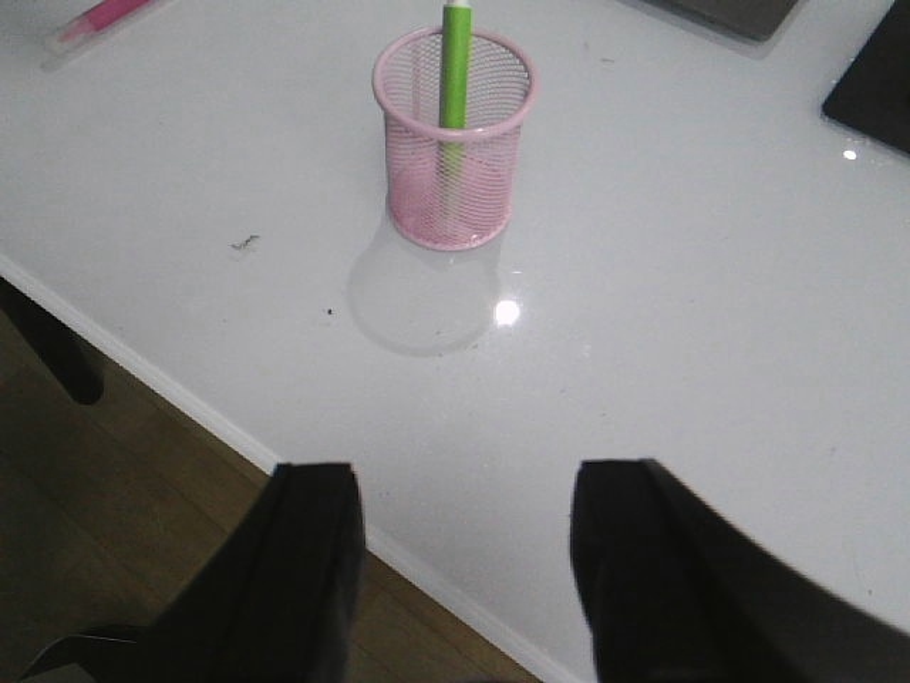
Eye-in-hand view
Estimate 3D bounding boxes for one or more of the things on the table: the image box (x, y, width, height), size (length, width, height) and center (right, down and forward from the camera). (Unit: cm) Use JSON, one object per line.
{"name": "pink mesh pen holder", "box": [373, 27, 163, 223], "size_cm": [8.5, 8.4, 10.1], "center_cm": [-0.2, -11.5, 41.5]}

